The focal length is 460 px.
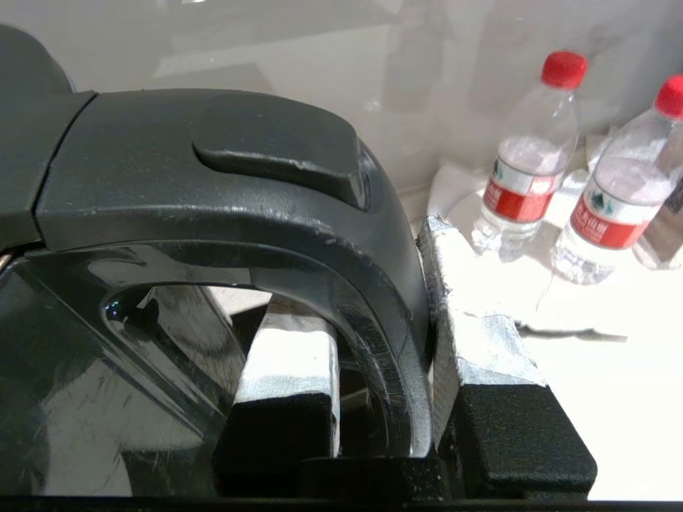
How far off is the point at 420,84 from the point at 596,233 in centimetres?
21.5

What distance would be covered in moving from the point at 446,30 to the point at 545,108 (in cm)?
11.7

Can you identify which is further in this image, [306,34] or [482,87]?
[482,87]

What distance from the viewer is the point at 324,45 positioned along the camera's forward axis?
0.386 m

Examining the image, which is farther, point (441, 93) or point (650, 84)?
point (650, 84)

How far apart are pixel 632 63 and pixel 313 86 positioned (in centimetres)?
42.0

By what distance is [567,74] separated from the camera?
14.21 inches

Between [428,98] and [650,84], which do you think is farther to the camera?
[650,84]

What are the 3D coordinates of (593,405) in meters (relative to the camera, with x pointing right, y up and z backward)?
(0.230, -0.137, -0.421)

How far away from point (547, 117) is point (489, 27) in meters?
0.119

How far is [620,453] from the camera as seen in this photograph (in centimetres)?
39.0

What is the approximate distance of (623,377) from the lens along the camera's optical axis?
0.443 m

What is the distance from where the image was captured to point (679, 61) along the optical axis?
60.4 cm

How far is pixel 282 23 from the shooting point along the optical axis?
35.9 centimetres

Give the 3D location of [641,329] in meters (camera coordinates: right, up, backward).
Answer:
(0.288, -0.071, -0.445)

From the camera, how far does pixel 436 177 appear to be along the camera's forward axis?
0.543m

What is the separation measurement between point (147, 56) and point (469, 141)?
0.347m

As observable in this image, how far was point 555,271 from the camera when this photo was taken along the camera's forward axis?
0.485 meters

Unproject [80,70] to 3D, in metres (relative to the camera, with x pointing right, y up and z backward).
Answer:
(-0.182, 0.129, -0.320)

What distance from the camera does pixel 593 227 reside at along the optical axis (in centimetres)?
42.5
